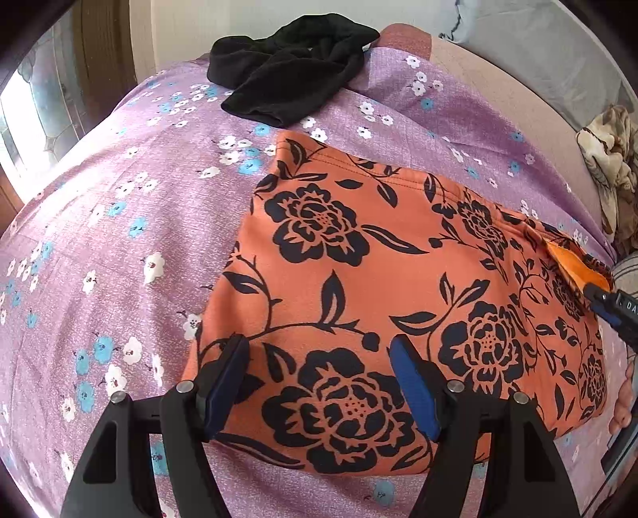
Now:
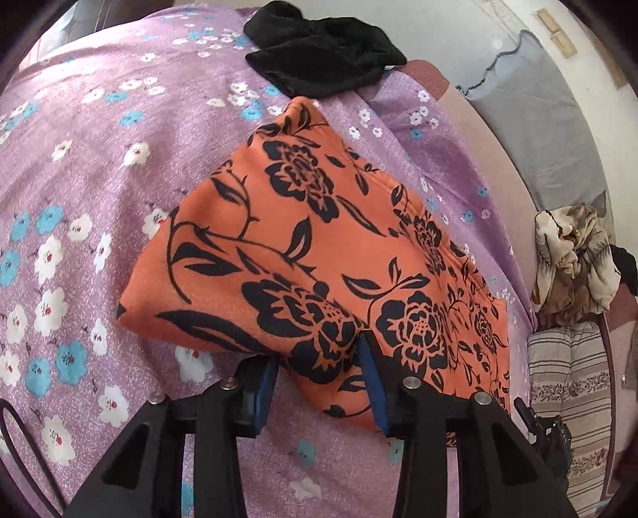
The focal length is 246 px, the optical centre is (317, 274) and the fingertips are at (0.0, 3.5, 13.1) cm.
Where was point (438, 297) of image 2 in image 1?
[502, 295]
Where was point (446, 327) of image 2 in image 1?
[518, 322]
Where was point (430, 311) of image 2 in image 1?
[496, 320]
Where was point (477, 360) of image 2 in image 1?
[560, 339]
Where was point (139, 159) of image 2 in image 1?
[157, 272]
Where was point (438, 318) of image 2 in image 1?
[506, 323]
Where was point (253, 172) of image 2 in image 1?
[261, 248]
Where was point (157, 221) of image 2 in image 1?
[195, 325]
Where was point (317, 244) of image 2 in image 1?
[353, 296]
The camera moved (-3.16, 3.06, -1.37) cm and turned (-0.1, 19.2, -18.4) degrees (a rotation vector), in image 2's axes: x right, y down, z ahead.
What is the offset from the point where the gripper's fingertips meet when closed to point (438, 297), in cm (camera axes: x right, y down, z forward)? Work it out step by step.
Match in image 1: (502, 295)
Lens distortion: too large to triangulate
Estimated depth ≈ 19.3 cm
Right of the camera ≈ 10.3 cm
Down from the camera ≈ 2.0 cm
Offset = (right, down, depth) - fingertips = (10.3, 2.0, 19.3) - (0.0, 3.5, 13.1) = (10.3, -1.5, 6.2) cm
Would closing now pinch that exact spot? no
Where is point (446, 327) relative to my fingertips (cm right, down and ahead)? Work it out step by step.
Match in image 1: (518, 322)
Lens distortion: too large to triangulate
Estimated depth ≈ 19.9 cm
Right of the camera ≈ 11.8 cm
Down from the camera ≈ 4.9 cm
Offset = (right, down, depth) - fingertips = (11.8, 4.9, 19.9) - (0.0, 3.5, 13.1) = (11.8, 1.4, 6.8) cm
Would closing now pinch that exact spot? no
